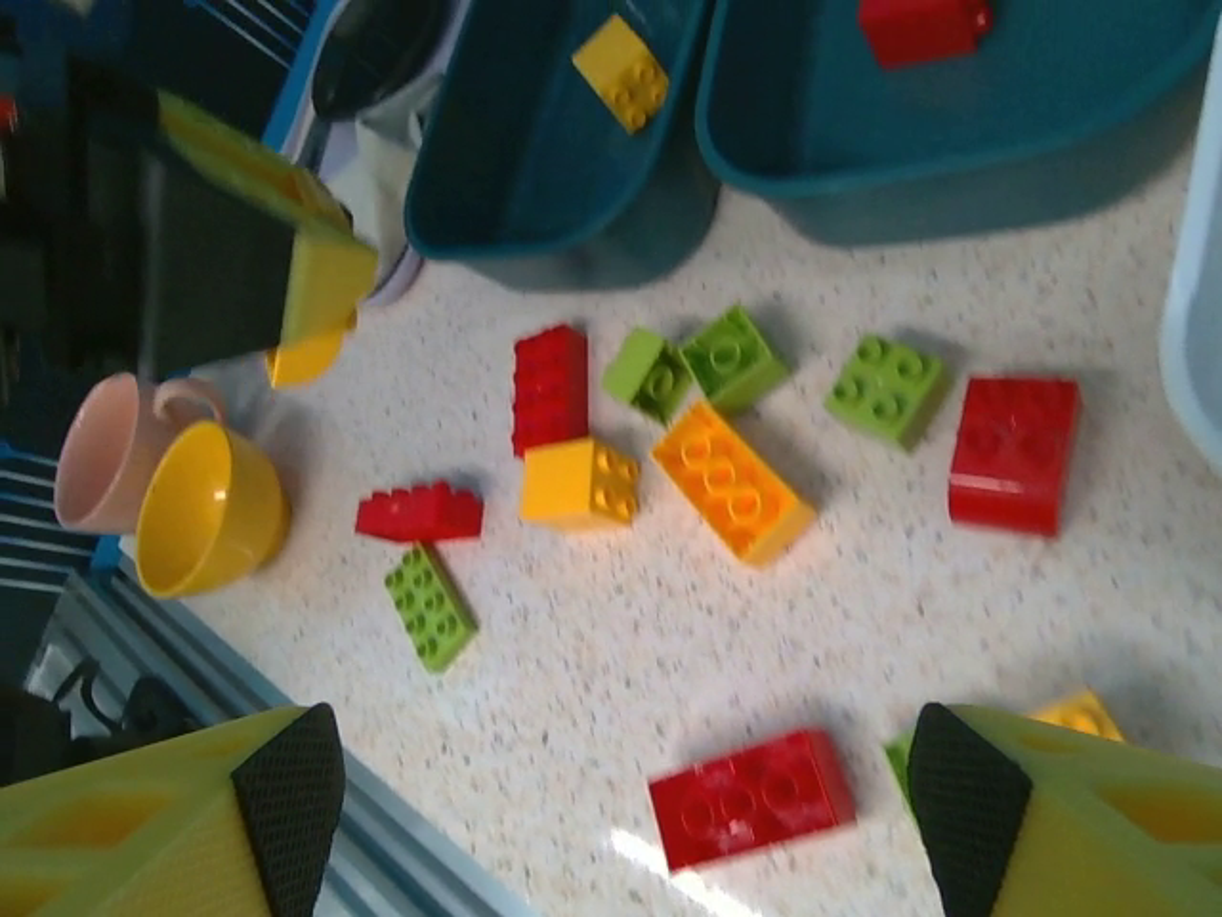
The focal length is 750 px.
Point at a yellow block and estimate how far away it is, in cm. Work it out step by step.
Pixel: (579, 486)
Edge pixels: (524, 480), (634, 487)
Apparent size = sqrt((634 - 524)^2 + (487 - 480)^2) = 110 px
Real size: about 4.9 cm
Depth = focal length * real size / apparent size = 750 * 4.9 / 110 = 33.4 cm
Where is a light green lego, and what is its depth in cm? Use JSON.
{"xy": [440, 621], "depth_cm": 36.5}
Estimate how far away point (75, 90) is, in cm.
17.8
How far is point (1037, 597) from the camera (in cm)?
23.3
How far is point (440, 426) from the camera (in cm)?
42.6
